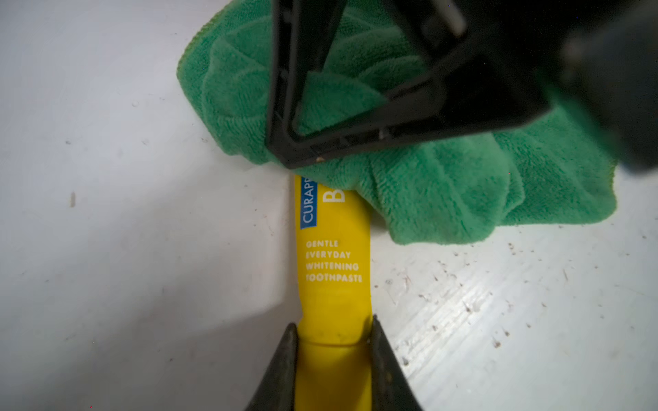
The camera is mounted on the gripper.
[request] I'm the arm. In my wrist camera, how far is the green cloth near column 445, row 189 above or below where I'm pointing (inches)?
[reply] 2.2 inches up
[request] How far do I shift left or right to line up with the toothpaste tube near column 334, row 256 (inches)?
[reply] 0.1 inches right
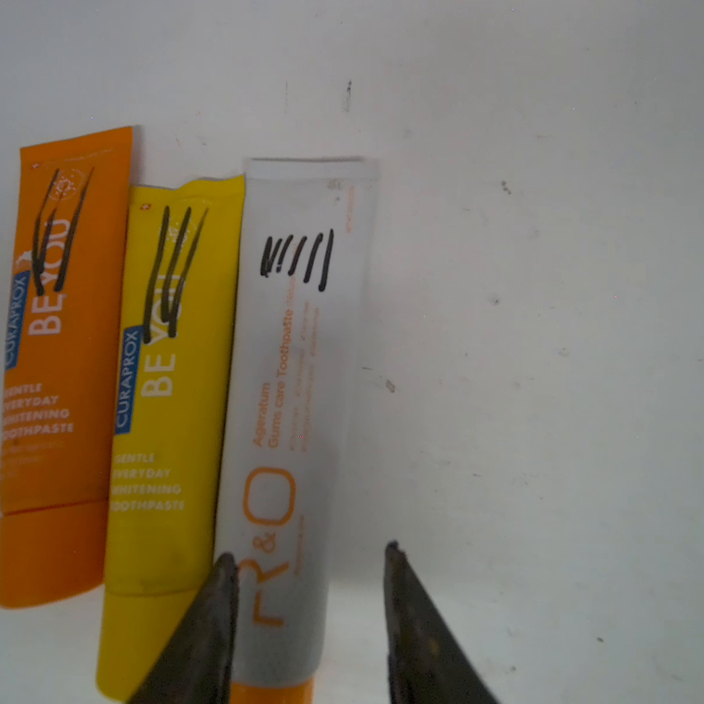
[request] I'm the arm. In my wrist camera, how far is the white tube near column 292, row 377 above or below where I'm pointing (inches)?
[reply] 1.0 inches up
